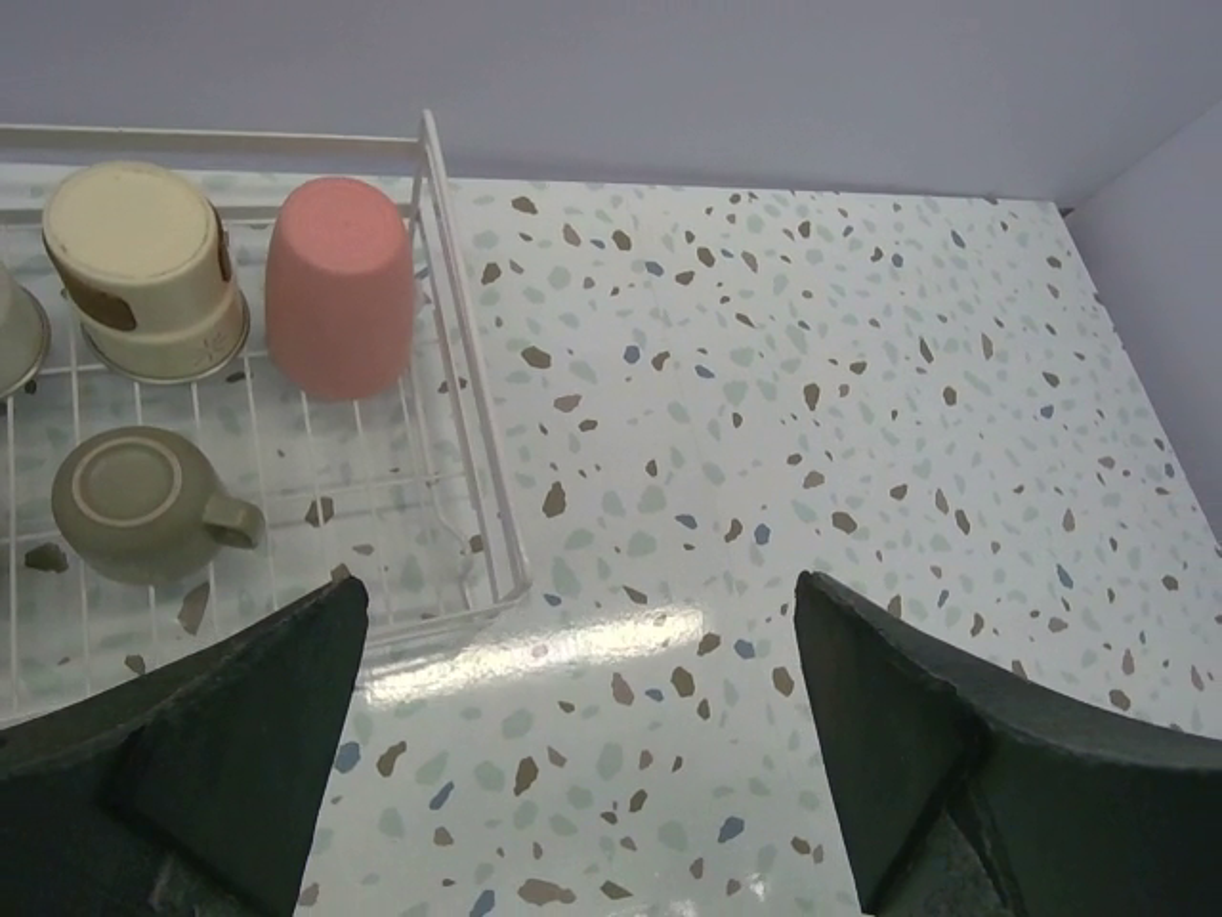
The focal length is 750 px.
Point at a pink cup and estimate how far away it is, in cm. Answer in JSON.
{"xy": [340, 285], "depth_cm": 32.4}
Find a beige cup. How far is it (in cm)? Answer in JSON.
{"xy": [134, 237], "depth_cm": 31.4}
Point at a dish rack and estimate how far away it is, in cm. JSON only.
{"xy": [379, 488], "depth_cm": 44.2}
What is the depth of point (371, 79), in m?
0.457
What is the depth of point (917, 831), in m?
0.090
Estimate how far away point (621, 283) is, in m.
0.557
